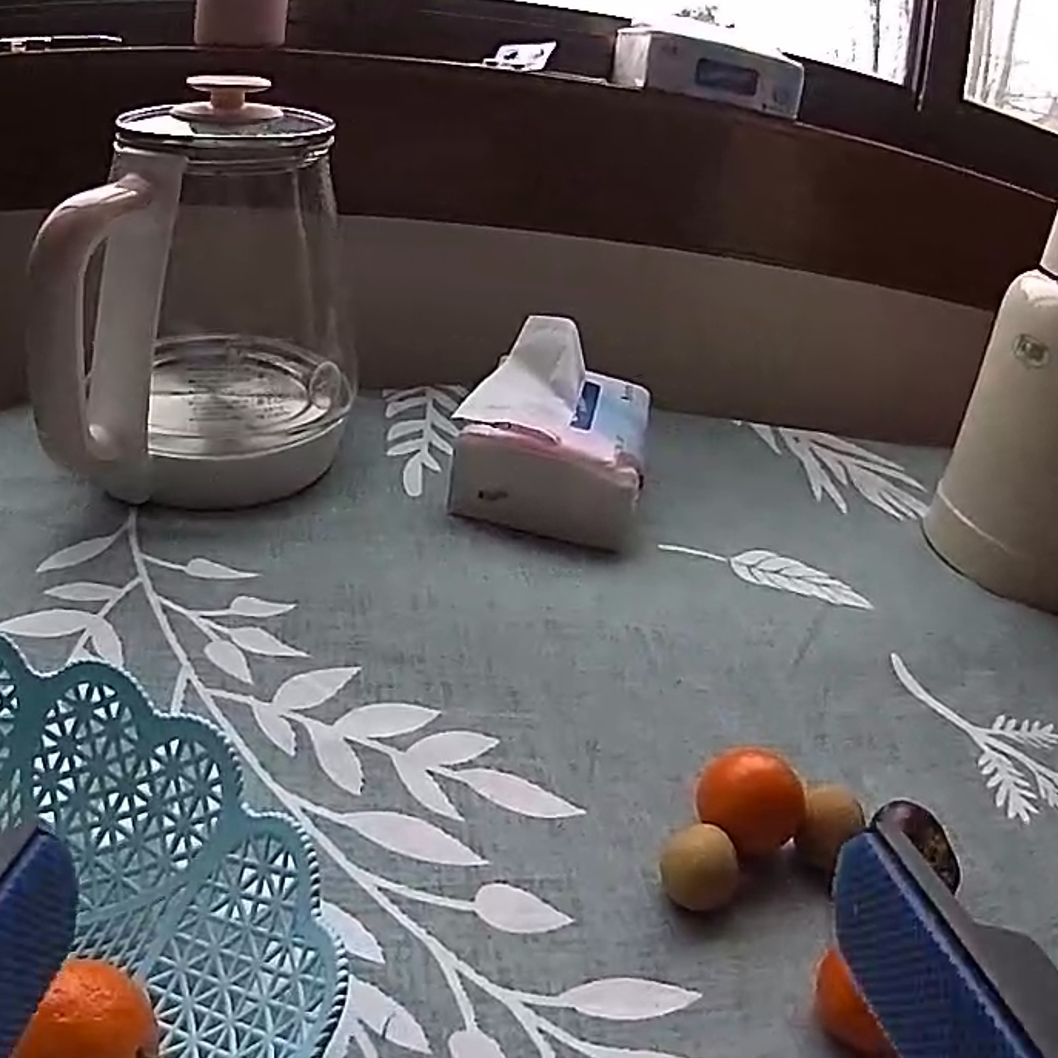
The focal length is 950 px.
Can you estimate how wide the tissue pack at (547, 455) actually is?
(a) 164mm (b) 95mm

(b) 95mm

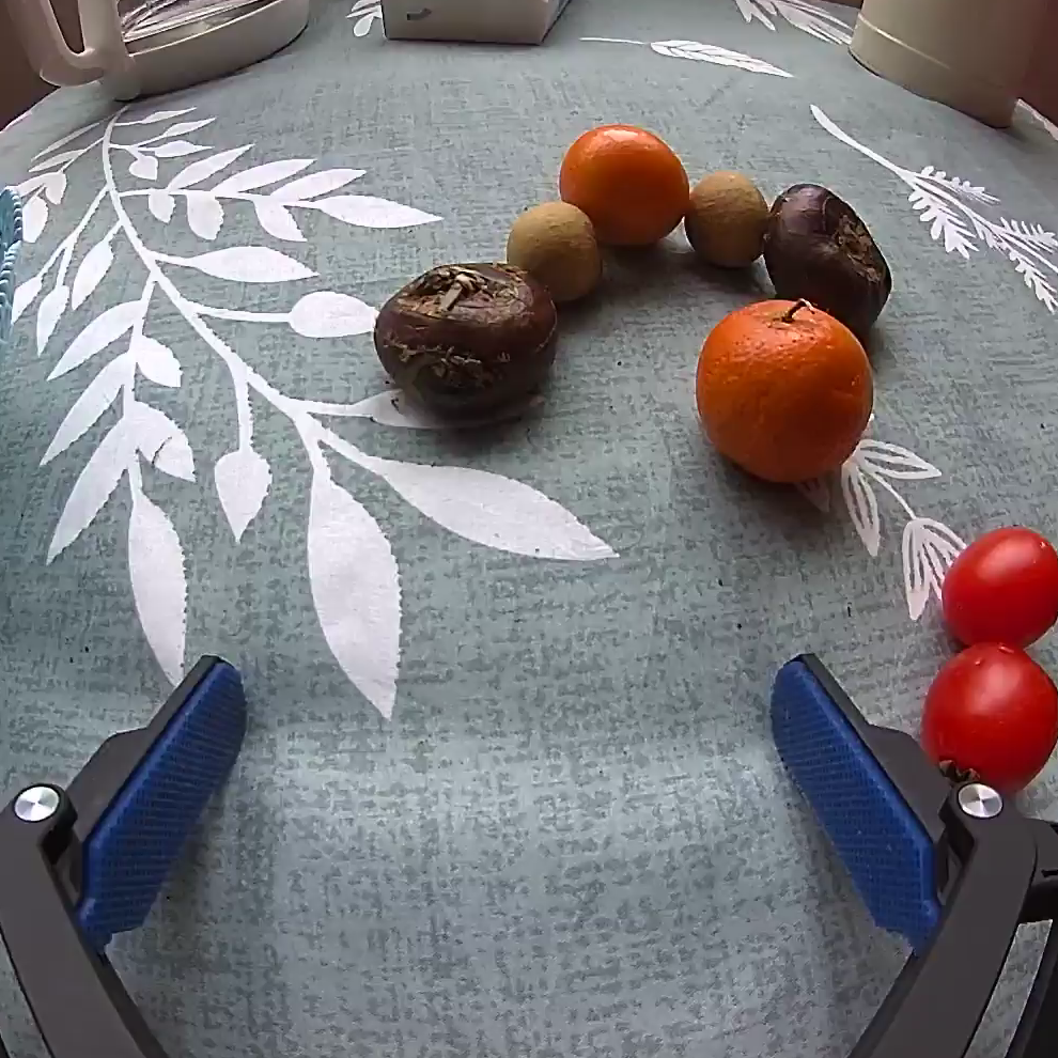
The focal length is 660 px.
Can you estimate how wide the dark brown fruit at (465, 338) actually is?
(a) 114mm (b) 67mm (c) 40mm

(c) 40mm

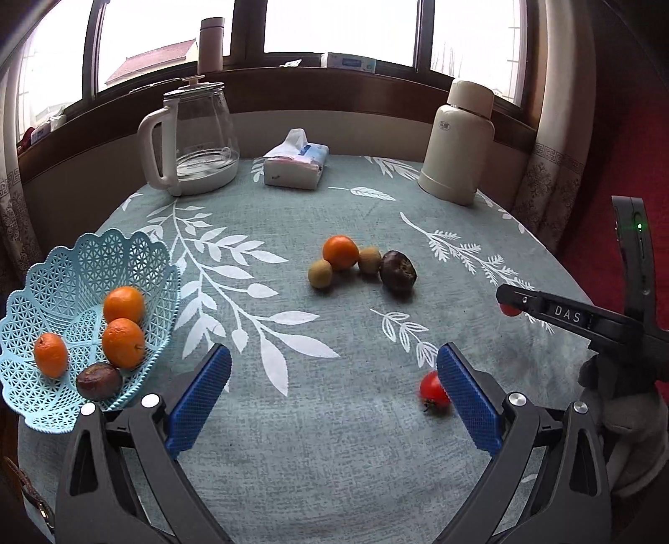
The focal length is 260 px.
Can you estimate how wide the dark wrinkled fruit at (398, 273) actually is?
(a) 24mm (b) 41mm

(b) 41mm

